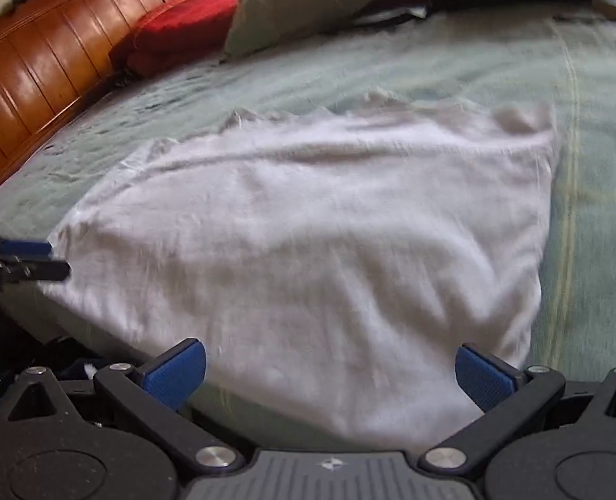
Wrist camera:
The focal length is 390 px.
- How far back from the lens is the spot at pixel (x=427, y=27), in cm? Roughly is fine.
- 52 cm
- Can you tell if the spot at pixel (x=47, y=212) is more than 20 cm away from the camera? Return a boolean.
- true
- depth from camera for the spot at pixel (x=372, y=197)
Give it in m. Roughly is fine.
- 0.22 m
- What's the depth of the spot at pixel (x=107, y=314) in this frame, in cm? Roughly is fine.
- 26 cm
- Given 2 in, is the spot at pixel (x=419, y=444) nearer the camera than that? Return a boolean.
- false
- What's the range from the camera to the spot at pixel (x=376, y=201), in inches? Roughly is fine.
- 9 in
